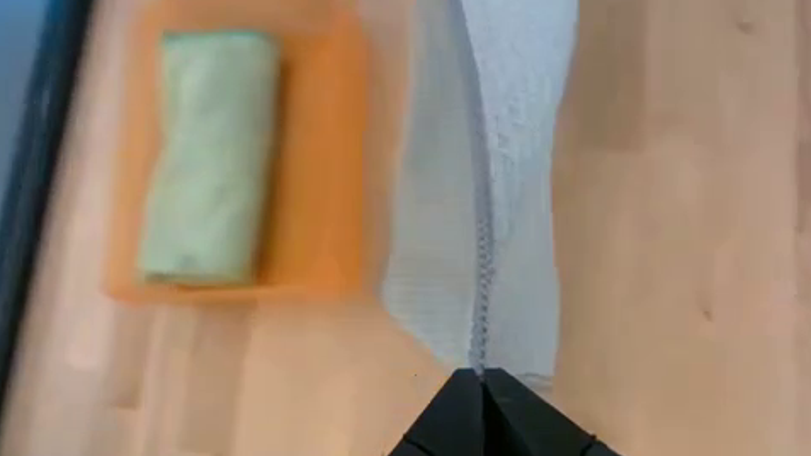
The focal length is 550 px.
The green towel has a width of 0.09 m.
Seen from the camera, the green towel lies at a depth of 0.44 m.
